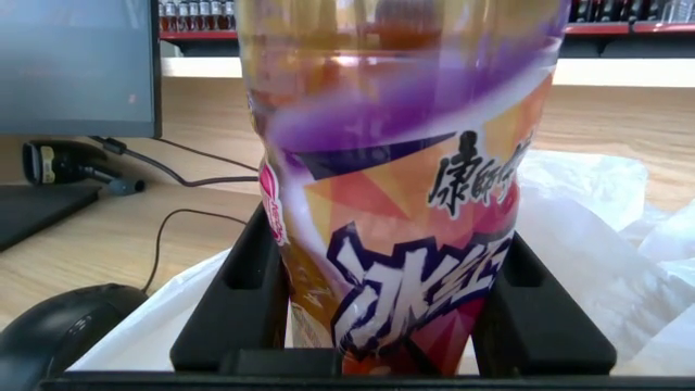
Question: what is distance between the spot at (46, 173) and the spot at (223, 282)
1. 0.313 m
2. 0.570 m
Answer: 2

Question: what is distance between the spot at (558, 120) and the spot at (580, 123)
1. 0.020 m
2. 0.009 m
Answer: 1

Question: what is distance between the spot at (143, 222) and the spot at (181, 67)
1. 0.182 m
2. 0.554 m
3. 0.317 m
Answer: 1

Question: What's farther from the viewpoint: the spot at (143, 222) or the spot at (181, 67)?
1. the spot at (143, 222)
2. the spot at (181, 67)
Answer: 1

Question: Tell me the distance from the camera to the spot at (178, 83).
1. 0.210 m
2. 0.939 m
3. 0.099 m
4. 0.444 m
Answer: 4

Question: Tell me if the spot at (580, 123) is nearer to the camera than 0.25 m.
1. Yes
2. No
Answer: 2

